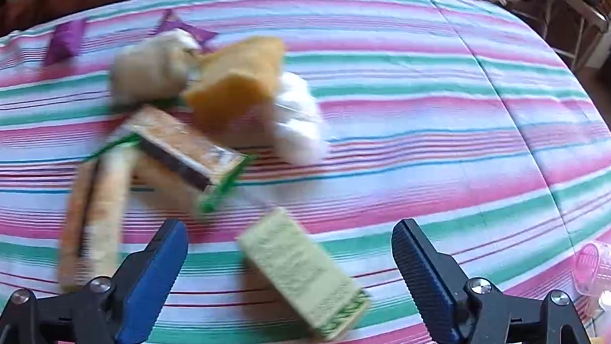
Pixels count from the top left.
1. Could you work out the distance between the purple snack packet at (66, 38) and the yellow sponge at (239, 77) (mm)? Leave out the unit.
230
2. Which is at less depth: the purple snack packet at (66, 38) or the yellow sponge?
yellow sponge
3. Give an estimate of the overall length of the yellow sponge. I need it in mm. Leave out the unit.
80
